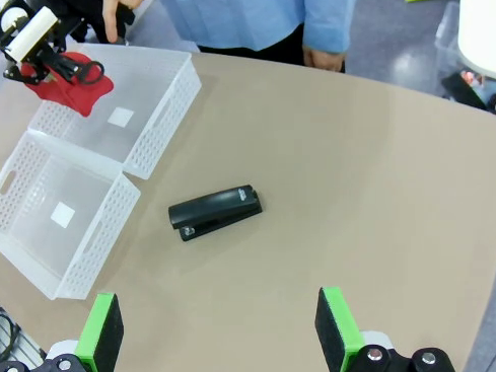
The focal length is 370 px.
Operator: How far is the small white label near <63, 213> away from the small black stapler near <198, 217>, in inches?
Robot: 11.5 inches
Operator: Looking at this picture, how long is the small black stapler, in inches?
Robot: 4.4 inches
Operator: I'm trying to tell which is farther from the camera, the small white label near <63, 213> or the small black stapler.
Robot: the small white label
